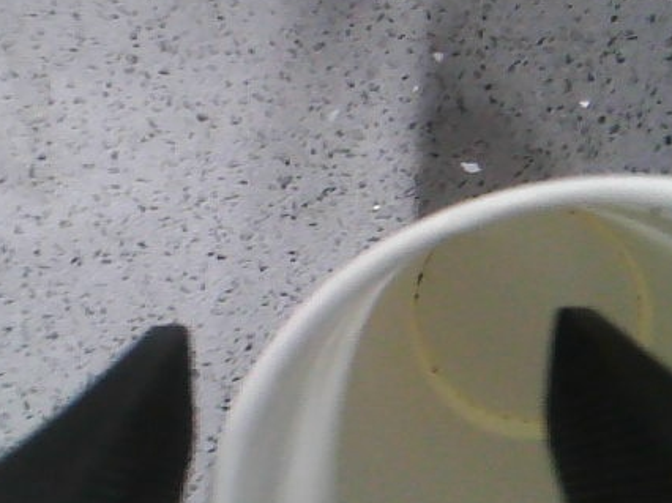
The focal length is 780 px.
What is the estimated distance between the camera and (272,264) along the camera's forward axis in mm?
220

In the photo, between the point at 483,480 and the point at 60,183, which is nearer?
the point at 483,480

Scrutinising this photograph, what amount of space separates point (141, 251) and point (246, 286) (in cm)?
3.2

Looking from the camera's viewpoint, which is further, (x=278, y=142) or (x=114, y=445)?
(x=278, y=142)

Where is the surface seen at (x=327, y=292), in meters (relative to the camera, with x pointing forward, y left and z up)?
(0.113, 0.001, -0.006)

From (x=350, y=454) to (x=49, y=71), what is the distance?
140 mm

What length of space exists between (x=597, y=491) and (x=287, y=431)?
50mm

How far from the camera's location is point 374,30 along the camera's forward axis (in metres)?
0.21

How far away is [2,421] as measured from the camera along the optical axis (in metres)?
0.24

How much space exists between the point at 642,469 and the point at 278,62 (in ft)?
0.51

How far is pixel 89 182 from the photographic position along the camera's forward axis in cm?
22.5

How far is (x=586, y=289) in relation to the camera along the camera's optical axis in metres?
0.21

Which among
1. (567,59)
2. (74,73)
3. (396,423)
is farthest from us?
(74,73)

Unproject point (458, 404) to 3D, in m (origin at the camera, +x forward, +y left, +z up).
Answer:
(0.218, -0.034, -0.042)

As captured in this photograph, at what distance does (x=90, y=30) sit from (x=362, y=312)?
11.9 cm

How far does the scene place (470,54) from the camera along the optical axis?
206mm

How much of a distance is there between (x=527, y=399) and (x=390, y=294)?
0.158ft

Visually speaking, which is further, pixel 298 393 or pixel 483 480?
pixel 483 480

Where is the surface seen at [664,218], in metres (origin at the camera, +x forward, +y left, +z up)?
(0.152, -0.065, 0.006)

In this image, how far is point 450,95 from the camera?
20.8 centimetres

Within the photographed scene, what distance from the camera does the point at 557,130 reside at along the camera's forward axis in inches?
8.04

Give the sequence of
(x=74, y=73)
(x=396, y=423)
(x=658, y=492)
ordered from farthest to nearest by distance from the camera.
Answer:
1. (x=74, y=73)
2. (x=396, y=423)
3. (x=658, y=492)

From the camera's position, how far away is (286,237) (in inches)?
8.62
